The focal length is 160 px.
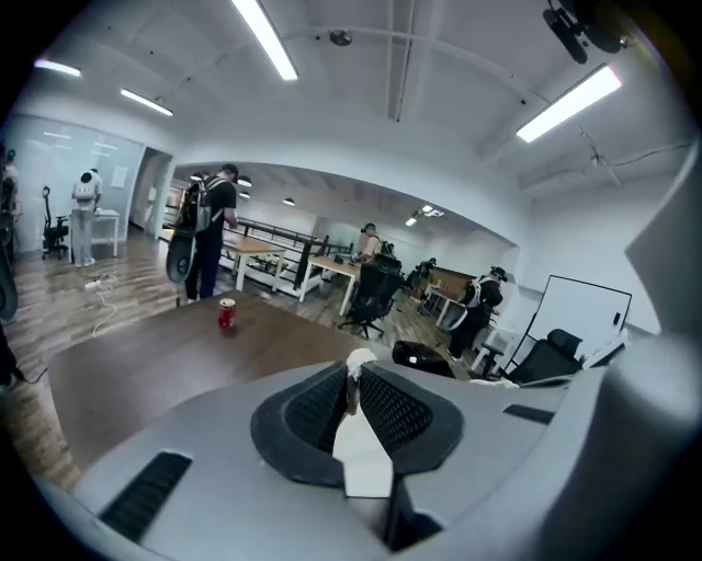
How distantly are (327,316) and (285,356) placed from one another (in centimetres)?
199.6

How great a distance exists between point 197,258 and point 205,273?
6.57 inches

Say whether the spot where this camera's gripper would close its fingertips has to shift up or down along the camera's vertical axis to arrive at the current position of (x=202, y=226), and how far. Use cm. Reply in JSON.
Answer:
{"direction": "up", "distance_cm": 52.4}

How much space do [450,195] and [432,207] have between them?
0.333 metres

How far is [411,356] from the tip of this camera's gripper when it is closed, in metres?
0.534

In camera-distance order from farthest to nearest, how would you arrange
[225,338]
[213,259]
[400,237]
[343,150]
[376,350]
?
[400,237], [343,150], [213,259], [376,350], [225,338]

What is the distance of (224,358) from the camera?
1.148 feet

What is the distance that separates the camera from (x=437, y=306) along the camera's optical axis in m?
4.993

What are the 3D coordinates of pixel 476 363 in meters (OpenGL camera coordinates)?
(1.820, -1.211, -1.915)

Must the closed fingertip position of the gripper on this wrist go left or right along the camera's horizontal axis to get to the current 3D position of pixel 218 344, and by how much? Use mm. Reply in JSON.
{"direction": "left", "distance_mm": 391}

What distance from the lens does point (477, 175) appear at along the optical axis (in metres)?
2.035

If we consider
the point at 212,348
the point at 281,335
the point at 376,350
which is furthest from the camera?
the point at 376,350

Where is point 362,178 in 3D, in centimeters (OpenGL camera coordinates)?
(16.8, 156.1, -227.4)

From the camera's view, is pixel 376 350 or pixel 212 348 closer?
pixel 212 348

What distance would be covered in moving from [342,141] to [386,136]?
0.709m

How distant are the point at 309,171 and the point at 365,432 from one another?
312.5 cm

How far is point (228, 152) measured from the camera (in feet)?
7.828

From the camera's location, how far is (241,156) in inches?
93.98

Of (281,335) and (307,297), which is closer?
(281,335)

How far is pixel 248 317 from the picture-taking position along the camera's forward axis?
571 mm

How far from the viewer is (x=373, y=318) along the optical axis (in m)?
1.940

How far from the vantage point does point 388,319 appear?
3.072 meters

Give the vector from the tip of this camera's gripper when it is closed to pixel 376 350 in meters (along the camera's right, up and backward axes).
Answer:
(0.096, -0.234, -0.534)

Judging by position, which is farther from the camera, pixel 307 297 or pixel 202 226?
pixel 307 297

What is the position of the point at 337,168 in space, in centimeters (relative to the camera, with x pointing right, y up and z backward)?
(-22.2, 176.1, -229.0)

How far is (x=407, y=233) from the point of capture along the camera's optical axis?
5.088 meters

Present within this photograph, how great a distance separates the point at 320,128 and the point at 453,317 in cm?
373.3
